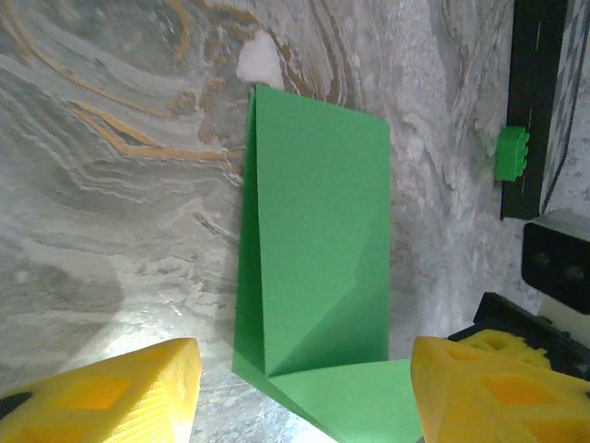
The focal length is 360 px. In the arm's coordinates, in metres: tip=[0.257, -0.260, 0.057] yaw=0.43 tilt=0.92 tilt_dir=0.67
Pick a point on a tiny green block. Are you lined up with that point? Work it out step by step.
Tiny green block: pixel (511, 148)
Spot straight below the gripper: (202, 308)
Offset right in the picture ≈ 0.366 m
Offset up in the picture ≈ 0.036 m
Picture right, in the arm's axes = (cos(yaw), sin(yaw)) = (cos(0.43), sin(0.43)) = (0.909, 0.417)
Picture up, in the arm's axes = (-sin(yaw), cos(yaw)) = (-0.417, 0.909)
Move = offset right × picture right + offset up × picture up = 0.366 × (0.909, 0.417) + 0.036 × (-0.417, 0.909) = (0.318, 0.185) m
Goal = tip + move = (0.257, -0.260) + (0.318, 0.185) = (0.575, -0.075) m
Length of the move = √(0.318² + 0.185²) = 0.368 m
Lined up (within 0.02 m)? 0.368 ≥ 0.02, so no
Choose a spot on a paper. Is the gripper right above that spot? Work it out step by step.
Paper: pixel (312, 311)
Spot straight below the gripper: (202, 308)
Offset right in the picture ≈ 0.046 m
Offset up in the picture ≈ -0.018 m
Picture right, in the arm's axes = (cos(yaw), sin(yaw)) = (cos(0.43), sin(0.43)) = (0.909, 0.417)
Picture up, in the arm's axes = (-sin(yaw), cos(yaw)) = (-0.417, 0.909)
Move = offset right × picture right + offset up × picture up = 0.046 × (0.909, 0.417) + (-0.018) × (-0.417, 0.909) = (0.049, 0.003) m
Goal = tip + move = (0.257, -0.260) + (0.049, 0.003) = (0.306, -0.257) m
Length of the move = √(0.049² + 0.003²) = 0.049 m
Lined up (within 0.02 m)? 0.049 ≥ 0.02, so no
